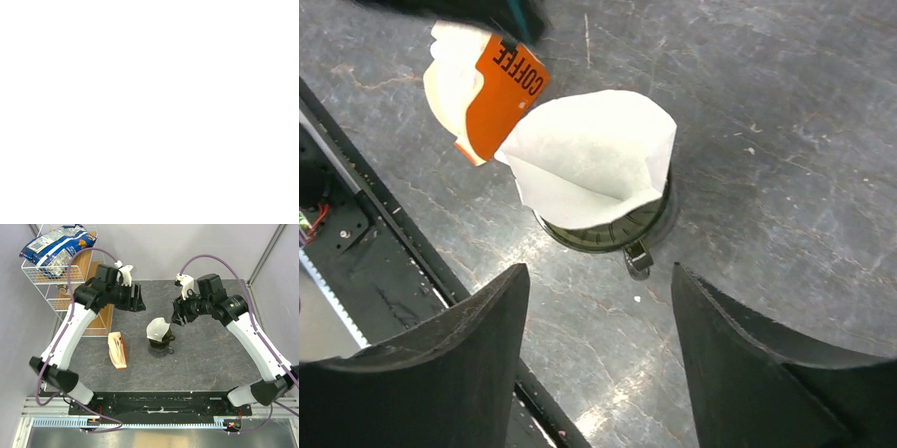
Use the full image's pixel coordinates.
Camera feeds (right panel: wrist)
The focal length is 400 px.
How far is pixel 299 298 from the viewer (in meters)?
0.540

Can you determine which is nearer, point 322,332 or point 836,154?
point 836,154

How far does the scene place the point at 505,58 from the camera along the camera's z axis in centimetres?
40.0

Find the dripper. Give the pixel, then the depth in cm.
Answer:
(612, 238), 28.2 cm

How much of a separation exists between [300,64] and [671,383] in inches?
25.77

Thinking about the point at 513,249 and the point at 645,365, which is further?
the point at 513,249

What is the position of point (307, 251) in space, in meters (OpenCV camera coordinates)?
(-0.388, 0.037, 0.540)

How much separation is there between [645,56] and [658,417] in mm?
406

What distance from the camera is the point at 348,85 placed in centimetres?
55.1

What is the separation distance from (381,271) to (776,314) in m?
0.477

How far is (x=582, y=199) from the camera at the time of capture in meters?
0.266

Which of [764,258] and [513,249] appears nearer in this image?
[764,258]

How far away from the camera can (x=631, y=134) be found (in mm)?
263

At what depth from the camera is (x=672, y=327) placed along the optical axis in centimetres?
43.8

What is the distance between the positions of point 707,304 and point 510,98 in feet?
1.322

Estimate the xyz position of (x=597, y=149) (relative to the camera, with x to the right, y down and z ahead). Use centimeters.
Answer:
(0.0, -4.9, 26.5)

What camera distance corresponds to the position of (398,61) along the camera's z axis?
21.11 inches

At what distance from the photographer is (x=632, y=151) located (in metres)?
0.260
